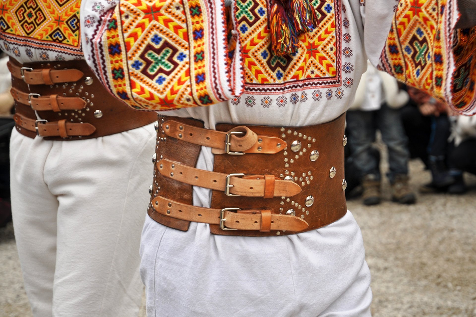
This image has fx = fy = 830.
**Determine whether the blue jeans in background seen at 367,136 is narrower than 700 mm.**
yes

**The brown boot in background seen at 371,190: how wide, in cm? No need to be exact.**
9 cm

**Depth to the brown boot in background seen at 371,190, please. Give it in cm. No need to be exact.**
442 cm

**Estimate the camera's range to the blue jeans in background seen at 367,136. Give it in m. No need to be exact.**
4.39 m

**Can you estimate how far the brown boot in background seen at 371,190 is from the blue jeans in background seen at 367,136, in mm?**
291 mm

